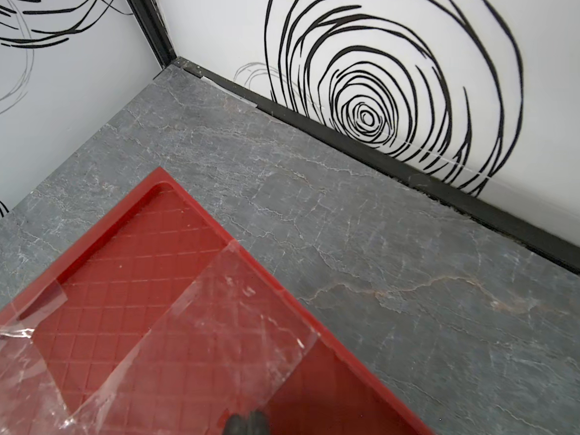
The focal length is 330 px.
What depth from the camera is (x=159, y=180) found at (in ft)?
0.559

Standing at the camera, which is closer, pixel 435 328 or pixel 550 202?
pixel 435 328

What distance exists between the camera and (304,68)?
44.7 centimetres

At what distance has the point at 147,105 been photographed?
0.553m

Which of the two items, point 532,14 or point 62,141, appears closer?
point 532,14

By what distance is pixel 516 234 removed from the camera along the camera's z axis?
1.185 feet

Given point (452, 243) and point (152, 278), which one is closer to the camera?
point (152, 278)

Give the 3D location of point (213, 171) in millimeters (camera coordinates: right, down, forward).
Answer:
(-109, -59, 451)

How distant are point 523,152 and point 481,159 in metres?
0.036

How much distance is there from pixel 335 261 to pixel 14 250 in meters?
0.467

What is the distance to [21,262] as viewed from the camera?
1.403ft

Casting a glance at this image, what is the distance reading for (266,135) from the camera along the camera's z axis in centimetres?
46.7

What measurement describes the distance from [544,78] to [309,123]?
0.263 meters

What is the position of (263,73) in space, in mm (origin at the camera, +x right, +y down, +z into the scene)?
(-44, -199, 507)

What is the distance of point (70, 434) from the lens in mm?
107

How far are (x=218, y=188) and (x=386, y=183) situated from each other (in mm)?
207

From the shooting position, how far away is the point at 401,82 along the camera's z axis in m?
0.373

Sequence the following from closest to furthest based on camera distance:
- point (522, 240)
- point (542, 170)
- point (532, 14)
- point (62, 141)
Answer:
point (532, 14)
point (542, 170)
point (522, 240)
point (62, 141)

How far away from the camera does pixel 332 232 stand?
1.233ft

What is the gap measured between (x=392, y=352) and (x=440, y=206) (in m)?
0.154

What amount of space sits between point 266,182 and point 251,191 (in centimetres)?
2.2

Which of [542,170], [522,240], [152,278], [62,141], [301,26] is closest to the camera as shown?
[152,278]

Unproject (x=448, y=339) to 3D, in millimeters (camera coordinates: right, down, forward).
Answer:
(136, 101, 305)
